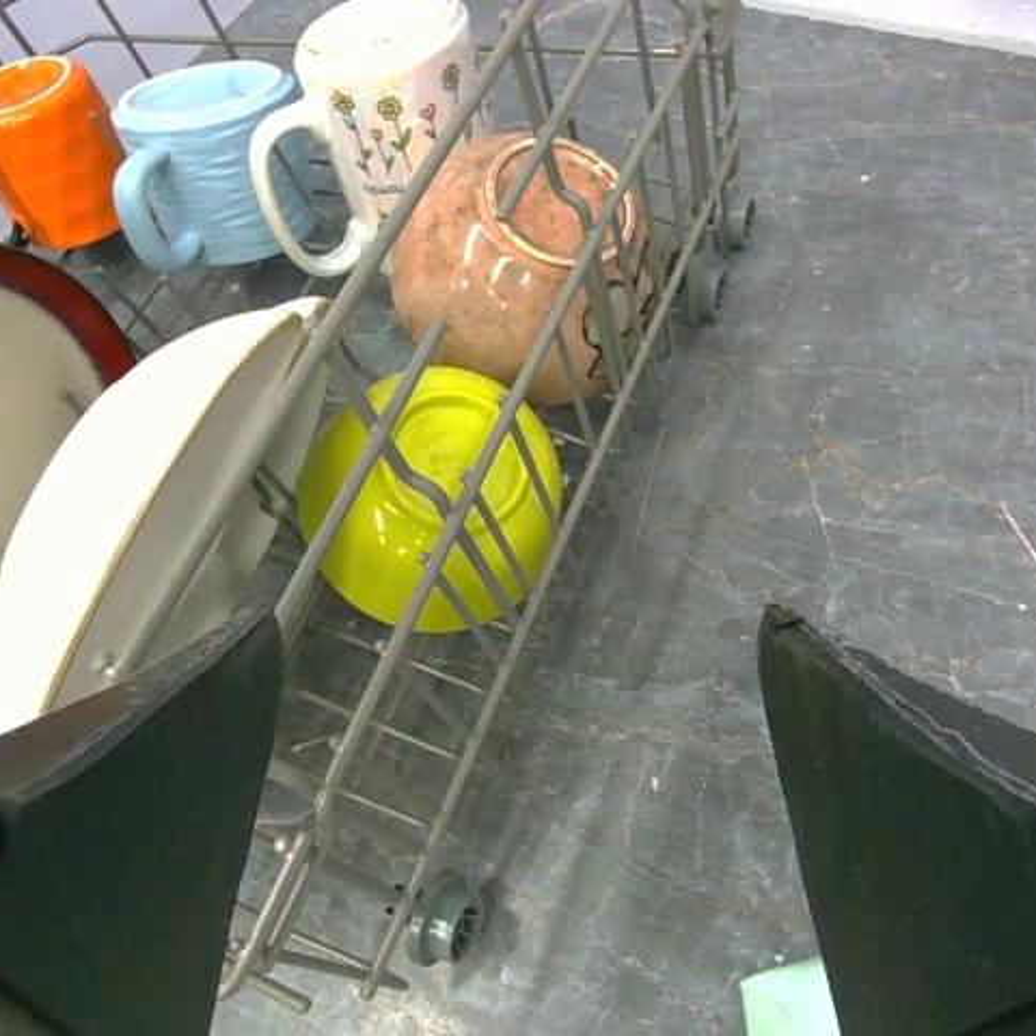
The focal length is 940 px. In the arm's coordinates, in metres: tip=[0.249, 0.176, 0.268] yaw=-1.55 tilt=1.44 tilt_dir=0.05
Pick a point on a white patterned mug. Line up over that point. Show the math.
White patterned mug: at (389, 63)
Going straight down, the gripper lands at: (680, 900)
Gap right in the image ≈ -0.085 m
Gap up in the image ≈ 0.332 m
Image right, in the arm's axes = (cos(yaw), sin(yaw)) = (cos(-1.55), sin(-1.55)) = (0.021, -1.000)
Image up, in the arm's axes = (-sin(yaw), cos(yaw)) = (1.000, 0.021)
Move = gap right · image right + gap up · image up = -0.085 · (0.021, -1.000) + 0.332 · (1.000, 0.021) = (0.330, 0.092) m
Goal = tip + move = (0.249, 0.176) + (0.330, 0.092) = (0.579, 0.268) m
Length of the move = √(0.330² + 0.092²) = 0.343 m
Lined up already (within 0.02 m)? 0.343 ≥ 0.02, so no
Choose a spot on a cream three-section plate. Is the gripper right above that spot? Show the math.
Cream three-section plate: at (154, 454)
Going straight down, the gripper lands at: (680, 900)
Gap right in the image ≈ -0.108 m
Gap up in the image ≈ 0.078 m
Image right, in the arm's axes = (cos(yaw), sin(yaw)) = (cos(-1.55), sin(-1.55)) = (0.021, -1.000)
Image up, in the arm's axes = (-sin(yaw), cos(yaw)) = (1.000, 0.021)
Move = gap right · image right + gap up · image up = -0.108 · (0.021, -1.000) + 0.078 · (1.000, 0.021) = (0.076, 0.110) m
Goal = tip + move = (0.249, 0.176) + (0.076, 0.110) = (0.325, 0.286) m
Length of the move = √(0.076² + 0.110²) = 0.134 m
Lined up (within 0.02 m)? 0.134 ≥ 0.02, so no
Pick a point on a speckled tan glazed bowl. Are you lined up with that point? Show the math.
Speckled tan glazed bowl: at (478, 268)
Going straight down, the gripper lands at: (680, 900)
Gap right in the image ≈ -0.050 m
Gap up in the image ≈ 0.228 m
Image right, in the arm's axes = (cos(yaw), sin(yaw)) = (cos(-1.55), sin(-1.55)) = (0.021, -1.000)
Image up, in the arm's axes = (-sin(yaw), cos(yaw)) = (1.000, 0.021)
Move = gap right · image right + gap up · image up = -0.050 · (0.021, -1.000) + 0.228 · (1.000, 0.021) = (0.227, 0.055) m
Goal = tip + move = (0.249, 0.176) + (0.227, 0.055) = (0.476, 0.231) m
Length of the move = √(0.227² + 0.055²) = 0.234 m
Lined up (within 0.02 m)? 0.234 ≥ 0.02, so no
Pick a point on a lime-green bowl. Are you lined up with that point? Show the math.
Lime-green bowl: at (389, 529)
Going straight down, the gripper lands at: (680, 900)
Gap right in the image ≈ -0.089 m
Gap up in the image ≈ 0.118 m
Image right, in the arm's axes = (cos(yaw), sin(yaw)) = (cos(-1.55), sin(-1.55)) = (0.021, -1.000)
Image up, in the arm's axes = (-sin(yaw), cos(yaw)) = (1.000, 0.021)
Move = gap right · image right + gap up · image up = -0.089 · (0.021, -1.000) + 0.118 · (1.000, 0.021) = (0.116, 0.091) m
Goal = tip + move = (0.249, 0.176) + (0.116, 0.091) = (0.365, 0.267) m
Length of the move = √(0.116² + 0.091²) = 0.147 m
Lined up (within 0.02 m)? 0.147 ≥ 0.02, so no
